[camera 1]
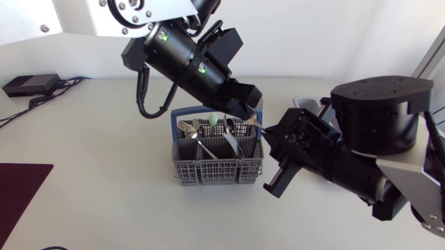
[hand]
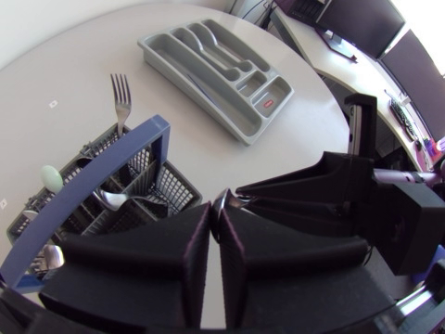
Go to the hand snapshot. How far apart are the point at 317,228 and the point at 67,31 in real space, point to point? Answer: about 28.8 inches
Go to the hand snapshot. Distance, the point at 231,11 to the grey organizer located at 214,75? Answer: about 20.7 inches
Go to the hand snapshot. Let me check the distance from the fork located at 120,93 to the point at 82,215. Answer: about 6.2 inches
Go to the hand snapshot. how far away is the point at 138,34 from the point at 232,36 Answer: about 11.1 inches
